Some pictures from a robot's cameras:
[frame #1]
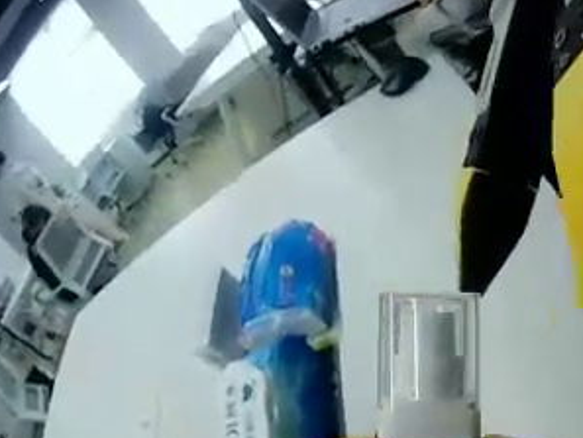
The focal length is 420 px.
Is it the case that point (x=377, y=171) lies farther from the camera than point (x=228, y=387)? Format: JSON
{"estimate": true}

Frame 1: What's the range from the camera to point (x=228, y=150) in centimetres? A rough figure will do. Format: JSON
{"estimate_cm": 369}

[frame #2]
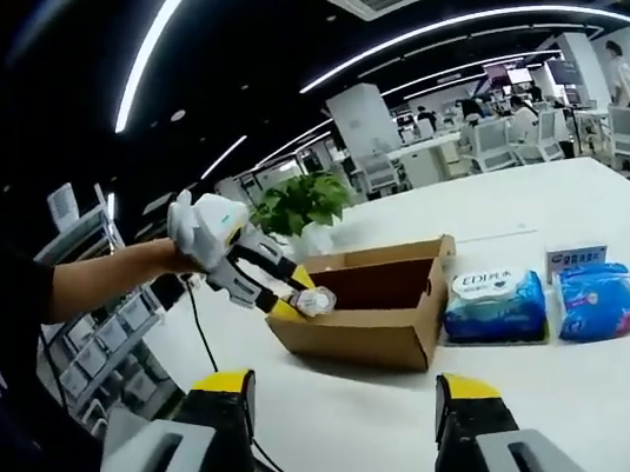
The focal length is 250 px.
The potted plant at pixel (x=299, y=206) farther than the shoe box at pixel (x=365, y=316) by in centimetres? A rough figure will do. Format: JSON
{"estimate_cm": 35}

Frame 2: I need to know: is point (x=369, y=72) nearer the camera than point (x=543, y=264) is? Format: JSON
{"estimate": false}

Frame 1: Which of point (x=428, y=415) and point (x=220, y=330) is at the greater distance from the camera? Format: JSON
{"estimate": "point (x=220, y=330)"}

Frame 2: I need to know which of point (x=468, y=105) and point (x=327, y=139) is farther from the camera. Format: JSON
{"estimate": "point (x=327, y=139)"}

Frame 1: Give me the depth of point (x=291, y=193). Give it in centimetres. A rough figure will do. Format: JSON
{"estimate_cm": 65}

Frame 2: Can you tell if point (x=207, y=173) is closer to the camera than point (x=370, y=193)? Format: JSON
{"estimate": false}

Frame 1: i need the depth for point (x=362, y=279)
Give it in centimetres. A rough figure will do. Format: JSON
{"estimate_cm": 42}

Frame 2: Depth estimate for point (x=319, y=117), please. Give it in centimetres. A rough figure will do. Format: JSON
{"estimate_cm": 550}

